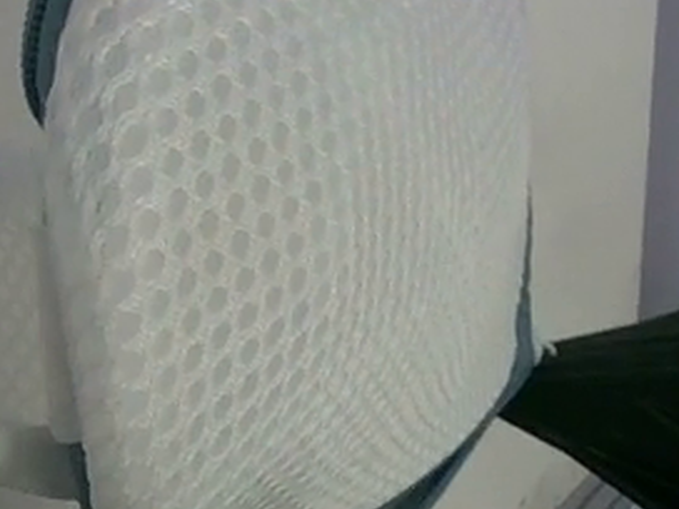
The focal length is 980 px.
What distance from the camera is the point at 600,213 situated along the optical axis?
63.6 cm

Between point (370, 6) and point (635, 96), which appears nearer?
point (370, 6)

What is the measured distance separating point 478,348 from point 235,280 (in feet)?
0.29

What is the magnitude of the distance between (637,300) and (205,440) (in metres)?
0.65

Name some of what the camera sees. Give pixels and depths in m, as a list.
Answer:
- bag (268,193): 0.127 m

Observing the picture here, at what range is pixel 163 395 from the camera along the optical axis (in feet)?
0.37

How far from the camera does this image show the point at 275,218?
0.13 m

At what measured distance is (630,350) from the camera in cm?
25.2

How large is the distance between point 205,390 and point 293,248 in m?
0.02

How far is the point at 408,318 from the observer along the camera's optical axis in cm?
16.6

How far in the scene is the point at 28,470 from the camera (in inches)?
4.93

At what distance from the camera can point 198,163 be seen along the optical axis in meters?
0.12

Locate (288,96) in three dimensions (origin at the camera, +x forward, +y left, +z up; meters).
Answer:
(0.130, 0.007, 0.020)

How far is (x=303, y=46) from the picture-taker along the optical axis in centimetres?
13.4

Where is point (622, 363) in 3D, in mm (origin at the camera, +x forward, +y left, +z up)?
(250, -69, -27)

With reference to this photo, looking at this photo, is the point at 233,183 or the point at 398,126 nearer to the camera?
the point at 233,183

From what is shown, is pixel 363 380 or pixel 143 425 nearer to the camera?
pixel 143 425
